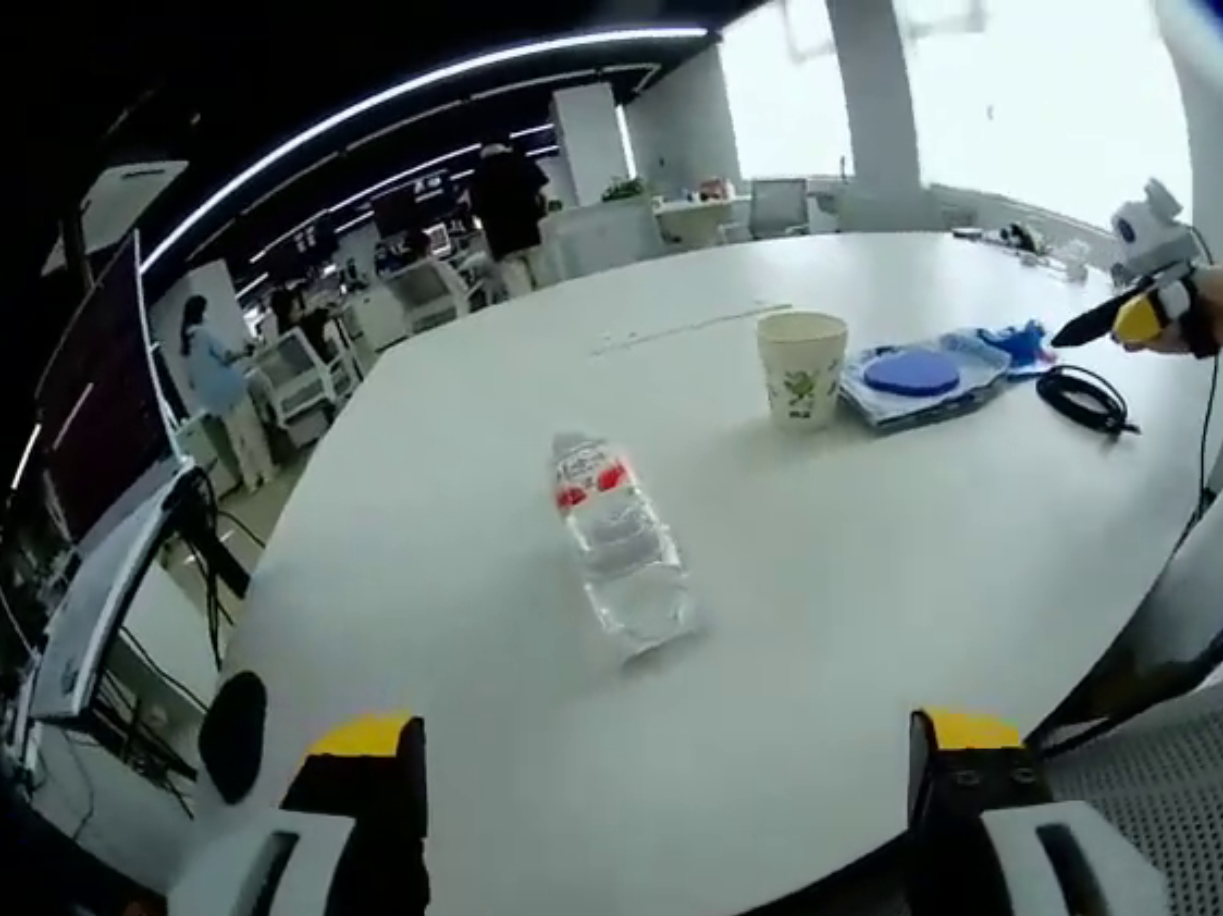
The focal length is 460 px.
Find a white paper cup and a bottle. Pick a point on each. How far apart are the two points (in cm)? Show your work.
White paper cup: at (799, 342), depth ≈ 29.3 cm
Bottle: at (632, 566), depth ≈ 21.9 cm
Difference in the image plane ≈ 18.1 cm
Depth difference = 29.3 - 21.9 = 7.4 cm
Straight-line distance = √(difference in the image plane² + depth difference²) = √(18.1² + 7.4²) = 19.6 cm
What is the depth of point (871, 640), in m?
0.207
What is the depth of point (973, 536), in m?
0.239
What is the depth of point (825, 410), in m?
0.334
